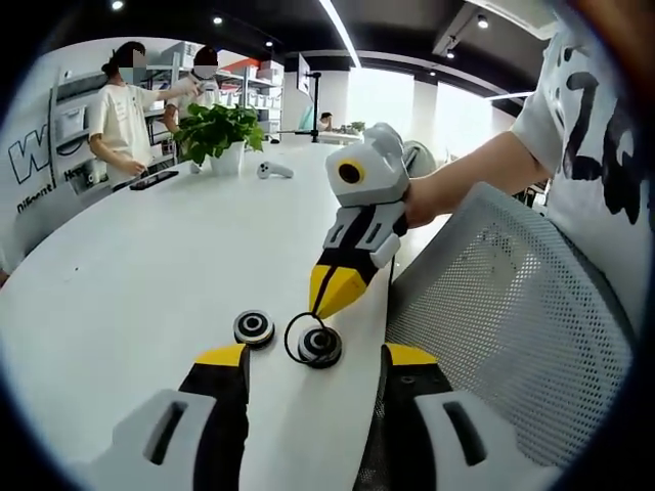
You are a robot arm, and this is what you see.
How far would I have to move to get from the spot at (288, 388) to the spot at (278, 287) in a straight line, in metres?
Close to 0.138 metres.
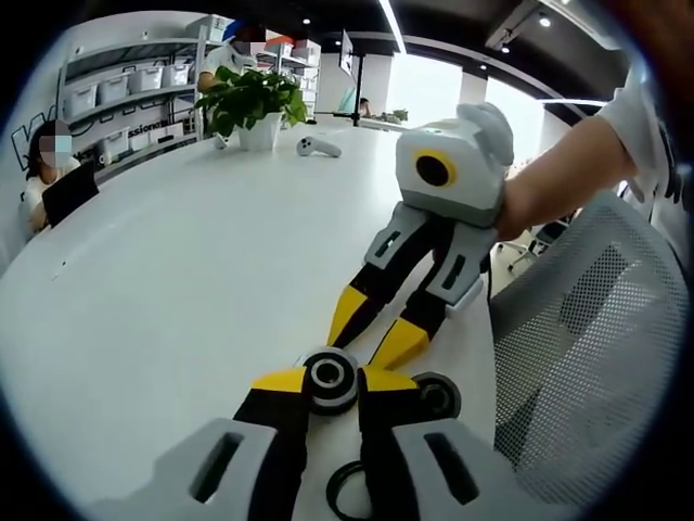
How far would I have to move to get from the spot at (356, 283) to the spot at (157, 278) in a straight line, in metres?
Close to 0.210 metres.
